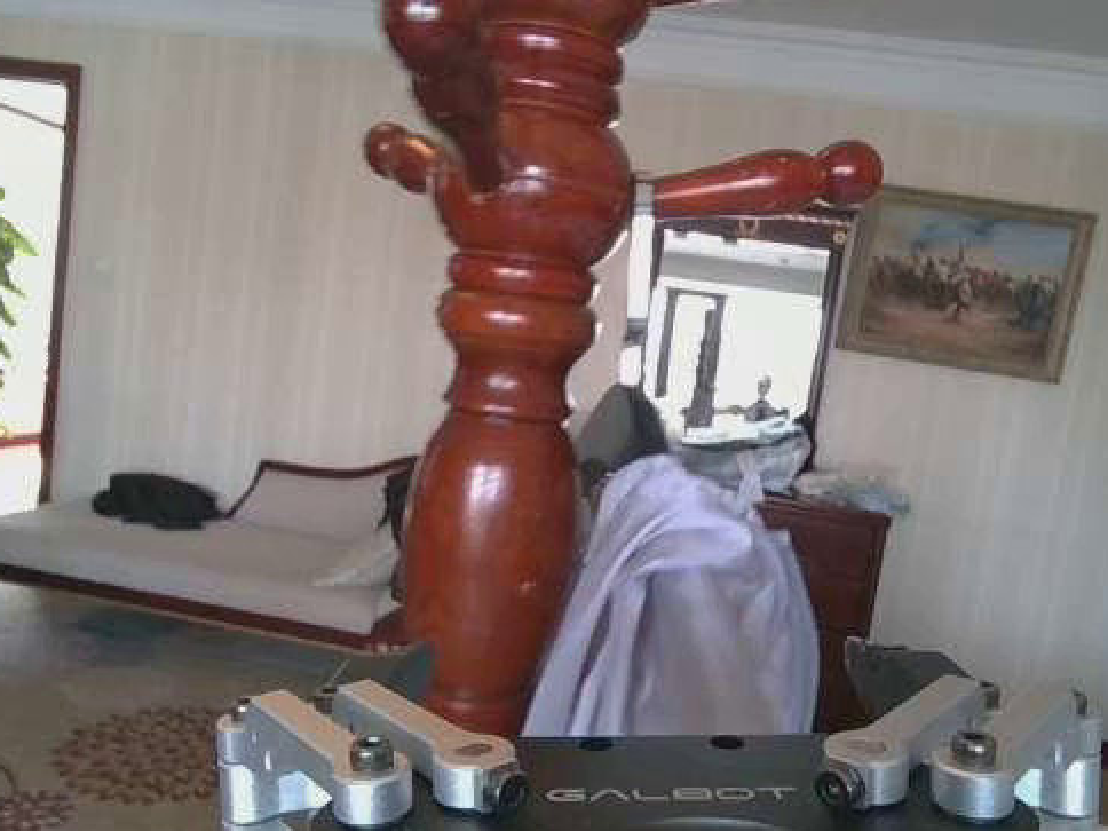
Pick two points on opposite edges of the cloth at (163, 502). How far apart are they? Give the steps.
Physical size ~ 43.3 cm
Edges: (107, 490), (218, 514)
Size in pixels = sqrt((218 - 107)**2 + (514 - 490)**2) = 114 px
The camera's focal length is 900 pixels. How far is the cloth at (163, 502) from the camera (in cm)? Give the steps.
Depth = focal length * physical size / size in pixels = 900 * 43.3 / 114 = 341.8 cm
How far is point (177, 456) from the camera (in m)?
3.764
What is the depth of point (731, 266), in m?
3.367
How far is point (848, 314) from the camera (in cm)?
336.5
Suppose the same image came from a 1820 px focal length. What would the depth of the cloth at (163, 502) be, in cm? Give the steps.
Depth = focal length * physical size / size in pixels = 1820 * 43.3 / 114 = 691.3 cm
